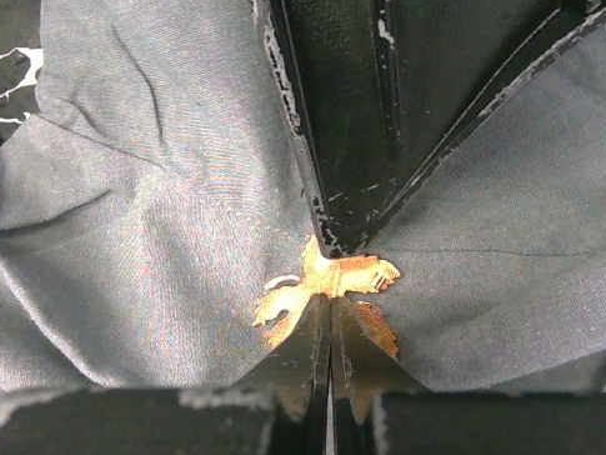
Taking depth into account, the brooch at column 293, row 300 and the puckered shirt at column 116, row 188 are 63 millimetres apart.
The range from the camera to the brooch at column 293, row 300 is 149 millimetres.
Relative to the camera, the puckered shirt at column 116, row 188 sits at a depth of 152 millimetres.
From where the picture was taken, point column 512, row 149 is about 150 millimetres away.
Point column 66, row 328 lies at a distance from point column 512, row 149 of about 141 millimetres.
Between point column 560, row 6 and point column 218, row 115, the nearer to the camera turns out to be point column 560, row 6.
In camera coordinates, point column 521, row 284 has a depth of 149 millimetres.
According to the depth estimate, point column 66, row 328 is 137 millimetres from the camera.
